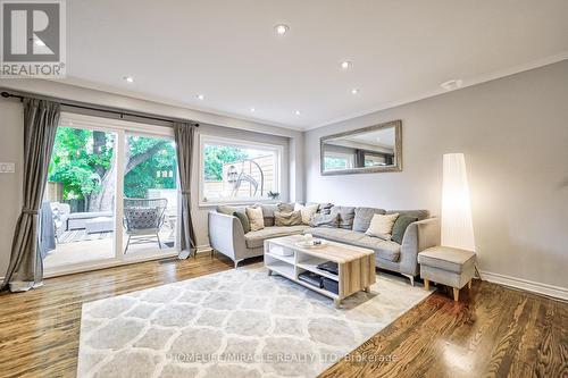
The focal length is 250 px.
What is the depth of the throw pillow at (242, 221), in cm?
394.0
